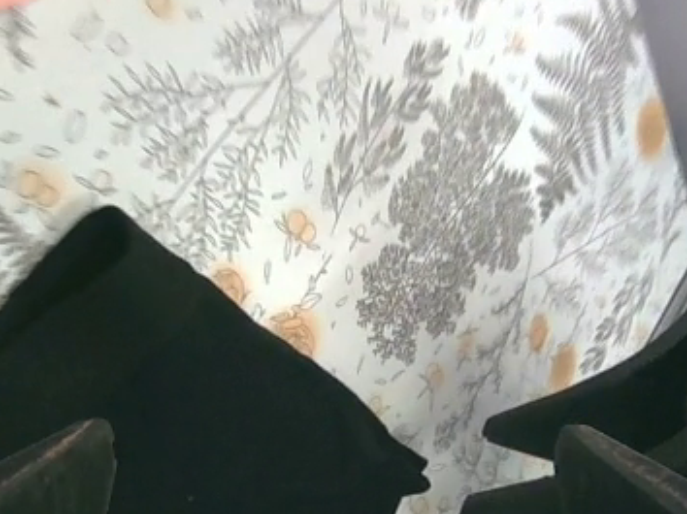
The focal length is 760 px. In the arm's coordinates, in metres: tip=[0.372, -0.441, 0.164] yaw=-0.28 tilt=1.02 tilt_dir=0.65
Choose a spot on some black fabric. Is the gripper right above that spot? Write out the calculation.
Black fabric: at (262, 483)
Where the gripper would land: (47, 363)
Error right in the picture ≈ 0.089 m
Error up in the picture ≈ -0.060 m
Picture right, in the arm's axes = (cos(yaw), sin(yaw)) = (cos(-0.28), sin(-0.28)) = (0.961, -0.276)
Picture up, in the arm's axes = (-sin(yaw), cos(yaw)) = (0.276, 0.961)
Move = error right · picture right + error up · picture up = 0.089 · (0.961, -0.276) + (-0.060) · (0.276, 0.961) = (0.069, -0.082) m
Goal = tip + move = (0.372, -0.441) + (0.069, -0.082) = (0.441, -0.523) m
Distance to move = √(0.069² + (-0.082)²) = 0.107 m
Lined up (within 0.02 m)? 0.107 ≥ 0.02, so no
